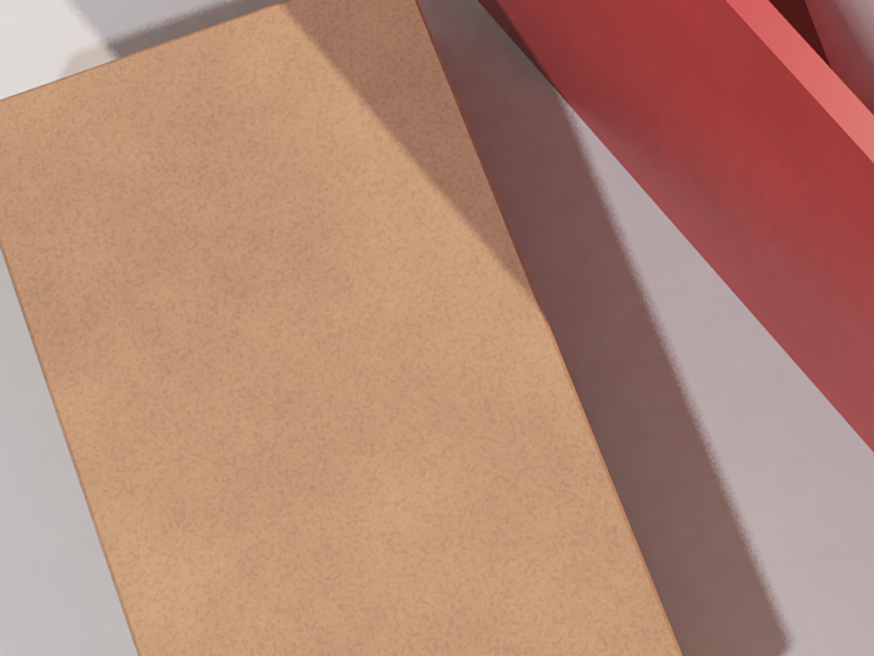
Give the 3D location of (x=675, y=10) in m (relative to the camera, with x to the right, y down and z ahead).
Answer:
(0.047, -0.062, 0.391)

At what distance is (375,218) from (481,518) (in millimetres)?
69

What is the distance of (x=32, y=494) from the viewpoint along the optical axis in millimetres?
465

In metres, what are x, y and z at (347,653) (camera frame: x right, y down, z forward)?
(-0.018, 0.067, 0.410)

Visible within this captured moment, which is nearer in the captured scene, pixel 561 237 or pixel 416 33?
pixel 416 33

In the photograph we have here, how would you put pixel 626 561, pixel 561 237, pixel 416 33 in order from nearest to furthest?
pixel 626 561, pixel 416 33, pixel 561 237

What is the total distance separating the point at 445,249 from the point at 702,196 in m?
0.06

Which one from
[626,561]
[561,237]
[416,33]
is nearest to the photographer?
[626,561]

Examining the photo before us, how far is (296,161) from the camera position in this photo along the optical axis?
1.433ft

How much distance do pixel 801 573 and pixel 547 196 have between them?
0.11m

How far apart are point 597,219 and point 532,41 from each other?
46 millimetres

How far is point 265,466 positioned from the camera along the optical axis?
1.378ft

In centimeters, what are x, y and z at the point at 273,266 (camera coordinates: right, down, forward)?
(-3.5, -1.3, 43.1)

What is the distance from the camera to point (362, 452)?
0.42m

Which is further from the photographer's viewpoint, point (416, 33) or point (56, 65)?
point (56, 65)

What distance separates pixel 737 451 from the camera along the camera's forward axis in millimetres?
468

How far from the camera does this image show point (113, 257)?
43.1cm

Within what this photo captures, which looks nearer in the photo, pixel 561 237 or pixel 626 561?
pixel 626 561

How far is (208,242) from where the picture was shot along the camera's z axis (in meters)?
0.43

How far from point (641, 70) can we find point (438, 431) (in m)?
0.09

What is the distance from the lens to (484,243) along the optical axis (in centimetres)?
43.2

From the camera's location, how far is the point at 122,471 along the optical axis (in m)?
0.42
